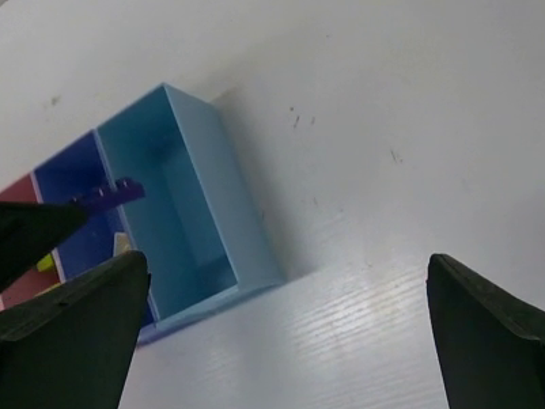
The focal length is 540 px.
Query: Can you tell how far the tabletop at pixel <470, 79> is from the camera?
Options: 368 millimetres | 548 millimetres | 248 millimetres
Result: 368 millimetres
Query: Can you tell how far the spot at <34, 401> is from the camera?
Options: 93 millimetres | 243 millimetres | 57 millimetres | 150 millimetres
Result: 93 millimetres
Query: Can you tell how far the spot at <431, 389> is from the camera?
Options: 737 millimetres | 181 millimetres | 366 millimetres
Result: 366 millimetres
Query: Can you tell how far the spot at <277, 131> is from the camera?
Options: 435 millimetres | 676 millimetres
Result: 435 millimetres
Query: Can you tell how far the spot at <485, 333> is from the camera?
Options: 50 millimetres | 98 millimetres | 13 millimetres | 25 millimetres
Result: 98 millimetres
